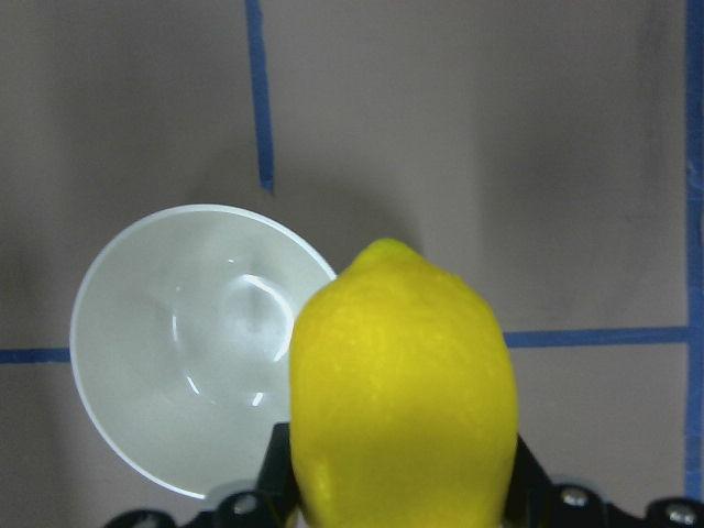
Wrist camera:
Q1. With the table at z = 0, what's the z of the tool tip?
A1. 16 centimetres

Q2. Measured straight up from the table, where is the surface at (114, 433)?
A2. 7 centimetres

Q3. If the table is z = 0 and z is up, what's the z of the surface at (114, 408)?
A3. 6 centimetres

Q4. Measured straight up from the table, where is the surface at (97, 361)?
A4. 6 centimetres

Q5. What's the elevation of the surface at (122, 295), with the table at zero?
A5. 5 centimetres

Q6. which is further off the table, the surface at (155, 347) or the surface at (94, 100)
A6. the surface at (155, 347)

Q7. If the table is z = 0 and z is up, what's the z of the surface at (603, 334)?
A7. 0 centimetres

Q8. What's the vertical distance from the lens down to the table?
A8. 31 centimetres

